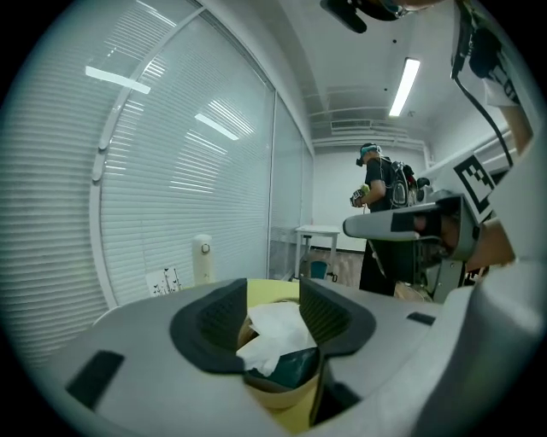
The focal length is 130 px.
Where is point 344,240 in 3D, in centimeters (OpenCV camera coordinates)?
(152.0, 53.5, 259.3)

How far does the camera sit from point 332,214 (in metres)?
2.567

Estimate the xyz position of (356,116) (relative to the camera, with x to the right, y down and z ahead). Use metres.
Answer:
(1.650, -1.995, 1.933)

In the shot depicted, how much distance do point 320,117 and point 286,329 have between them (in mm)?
3161

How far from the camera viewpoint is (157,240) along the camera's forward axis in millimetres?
347

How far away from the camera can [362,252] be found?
2432 mm

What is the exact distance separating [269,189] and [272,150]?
34.8 cm

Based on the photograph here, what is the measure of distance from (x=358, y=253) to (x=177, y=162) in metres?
3.191

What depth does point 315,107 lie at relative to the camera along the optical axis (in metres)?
2.034

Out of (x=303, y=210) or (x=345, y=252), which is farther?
(x=345, y=252)

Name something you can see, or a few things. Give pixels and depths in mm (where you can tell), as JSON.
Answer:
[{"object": "white side table", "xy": [318, 230], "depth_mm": 1538}, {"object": "box", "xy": [287, 383]}, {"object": "tissue", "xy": [279, 333], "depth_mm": 146}]

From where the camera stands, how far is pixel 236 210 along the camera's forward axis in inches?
28.12

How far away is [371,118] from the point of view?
1.830 m

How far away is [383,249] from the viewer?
135mm

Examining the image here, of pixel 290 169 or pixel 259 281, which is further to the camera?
pixel 290 169

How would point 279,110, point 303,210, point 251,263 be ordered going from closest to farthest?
point 251,263 → point 279,110 → point 303,210

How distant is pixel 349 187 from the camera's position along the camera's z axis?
2.449 m

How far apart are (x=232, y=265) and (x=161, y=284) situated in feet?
1.601
